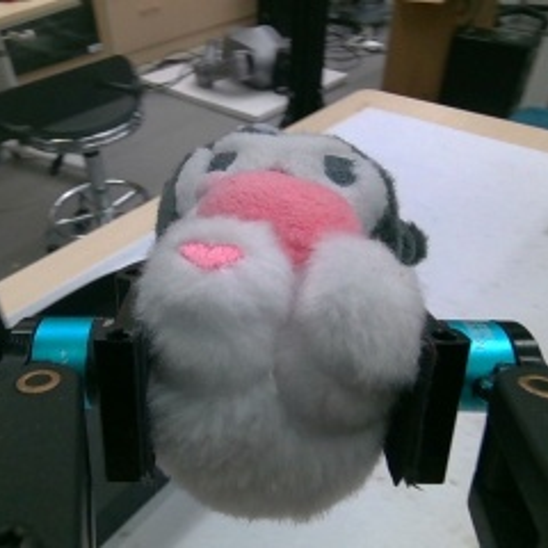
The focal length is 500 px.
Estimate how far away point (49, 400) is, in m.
0.07
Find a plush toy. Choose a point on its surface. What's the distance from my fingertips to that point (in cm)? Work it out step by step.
Where the fingertips would meet: at (252, 306), depth ≈ 11.4 cm
Plush toy: at (281, 309), depth ≈ 7.2 cm
Forward = object depth − fingertip depth = 7.2 − 11.4 = -4.2 cm
Right of the fingertips ≈ 0.1 cm
Down from the fingertips ≈ -0.2 cm
Distance = √(forward² + right² + down²) = √((-4.2)² + 0.1² + (-0.2)²) = 4.2 cm
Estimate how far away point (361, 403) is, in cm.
7.2
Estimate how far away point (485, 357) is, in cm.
8.0
